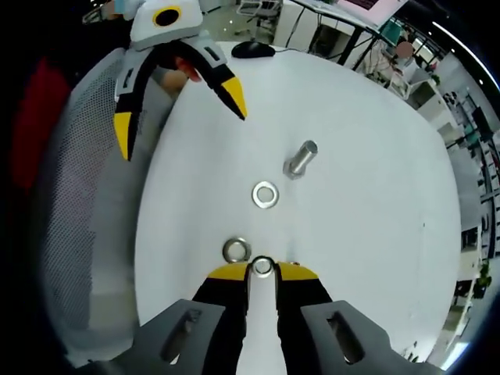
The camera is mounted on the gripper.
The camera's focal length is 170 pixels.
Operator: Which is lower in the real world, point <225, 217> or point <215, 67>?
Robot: It's point <225, 217>.
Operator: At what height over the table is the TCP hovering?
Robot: The drop is 73 mm.
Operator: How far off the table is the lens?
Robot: It's 209 mm up.
